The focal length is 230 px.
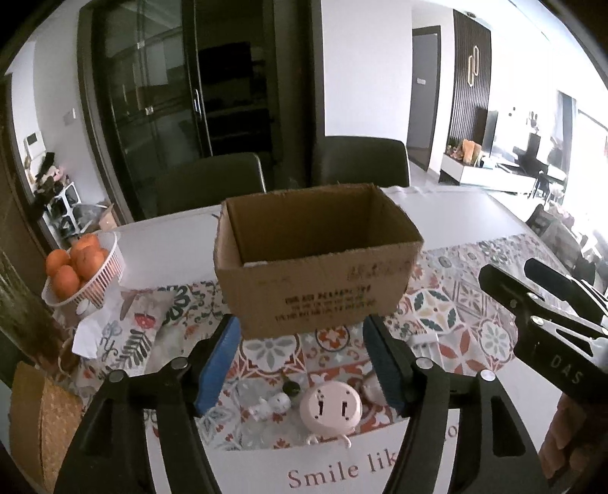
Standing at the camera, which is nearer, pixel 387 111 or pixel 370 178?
pixel 370 178

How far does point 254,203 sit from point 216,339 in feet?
0.85

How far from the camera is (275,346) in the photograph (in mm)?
311

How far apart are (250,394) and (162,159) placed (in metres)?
1.59

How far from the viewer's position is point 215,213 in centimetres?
58.7

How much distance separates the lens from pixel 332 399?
0.731 feet

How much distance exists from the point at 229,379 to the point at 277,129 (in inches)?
61.05

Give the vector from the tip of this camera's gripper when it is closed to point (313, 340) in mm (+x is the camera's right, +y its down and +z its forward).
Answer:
(17, 81, 185)

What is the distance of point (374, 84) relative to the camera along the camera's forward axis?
1.07m

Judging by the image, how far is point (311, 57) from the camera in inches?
37.79

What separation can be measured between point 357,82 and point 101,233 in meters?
1.43

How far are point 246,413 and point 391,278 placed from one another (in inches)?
9.70

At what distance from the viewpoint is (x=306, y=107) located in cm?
131.0

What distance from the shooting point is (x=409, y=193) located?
0.64 meters

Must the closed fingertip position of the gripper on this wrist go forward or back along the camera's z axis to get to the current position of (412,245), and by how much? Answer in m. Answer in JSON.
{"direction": "forward", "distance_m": 0.103}

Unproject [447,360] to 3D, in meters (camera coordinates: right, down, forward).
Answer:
(0.213, 0.148, 0.269)

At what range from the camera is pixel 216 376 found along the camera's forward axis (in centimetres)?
8.2

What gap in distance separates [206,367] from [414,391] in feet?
0.25

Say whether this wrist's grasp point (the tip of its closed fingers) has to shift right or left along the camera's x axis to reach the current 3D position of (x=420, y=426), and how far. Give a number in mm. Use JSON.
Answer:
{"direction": "right", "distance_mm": 34}

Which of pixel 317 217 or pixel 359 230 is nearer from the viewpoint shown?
pixel 317 217

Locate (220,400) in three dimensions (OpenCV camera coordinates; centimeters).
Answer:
(-10.6, 18.5, 25.0)

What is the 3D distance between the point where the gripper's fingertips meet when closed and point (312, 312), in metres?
0.16

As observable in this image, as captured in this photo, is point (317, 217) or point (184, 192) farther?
point (184, 192)

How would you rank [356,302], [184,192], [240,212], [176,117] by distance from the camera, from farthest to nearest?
1. [176,117]
2. [184,192]
3. [240,212]
4. [356,302]

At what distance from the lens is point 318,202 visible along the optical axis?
13.43 inches

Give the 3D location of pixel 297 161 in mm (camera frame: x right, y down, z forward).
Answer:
(-28, -707, 1601)

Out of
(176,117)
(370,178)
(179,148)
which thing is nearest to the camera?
(370,178)
